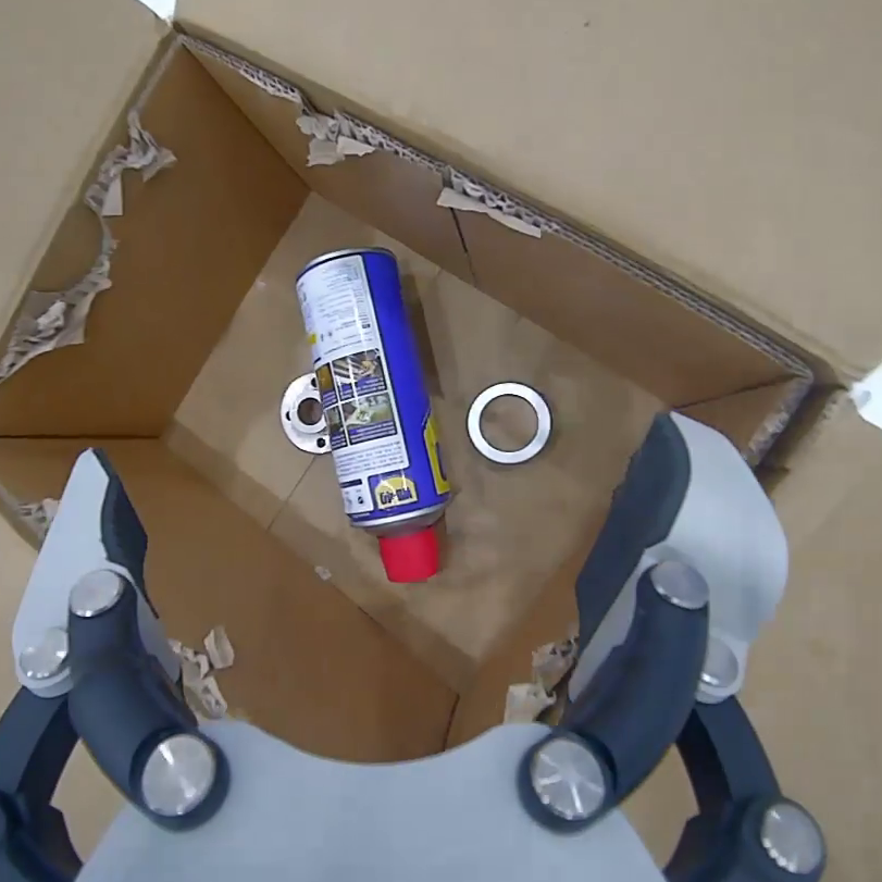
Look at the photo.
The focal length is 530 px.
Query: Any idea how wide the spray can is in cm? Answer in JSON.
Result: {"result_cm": 5.8}
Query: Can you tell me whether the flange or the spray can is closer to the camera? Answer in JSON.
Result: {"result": "spray can"}
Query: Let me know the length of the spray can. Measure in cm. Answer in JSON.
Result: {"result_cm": 19.5}
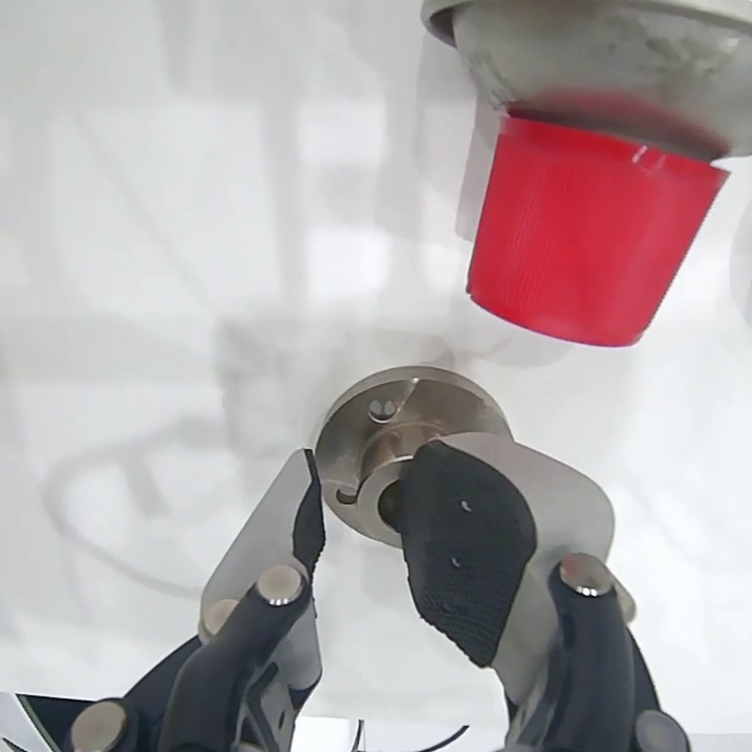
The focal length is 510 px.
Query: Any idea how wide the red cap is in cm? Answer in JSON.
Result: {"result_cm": 3.3}
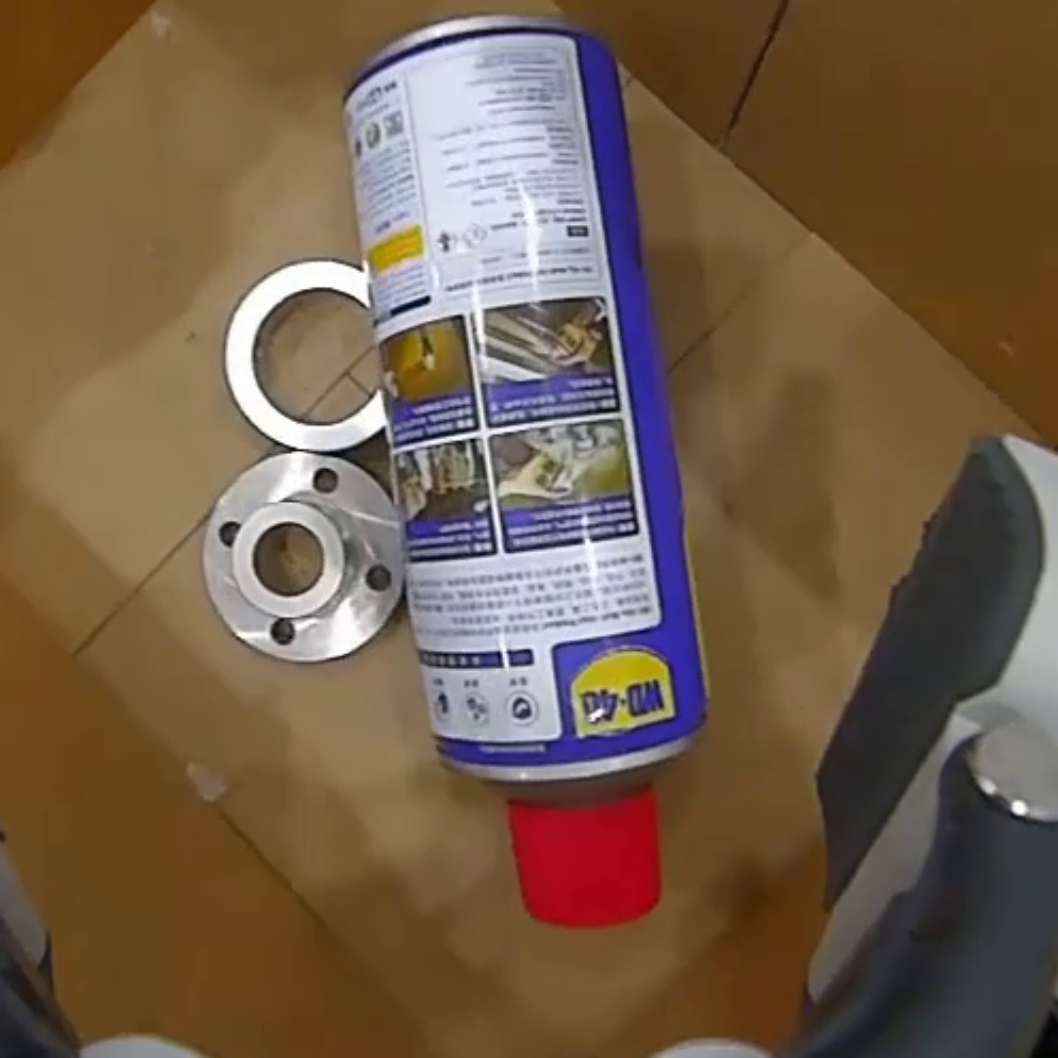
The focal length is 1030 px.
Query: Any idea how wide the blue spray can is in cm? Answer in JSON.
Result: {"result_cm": 5.9}
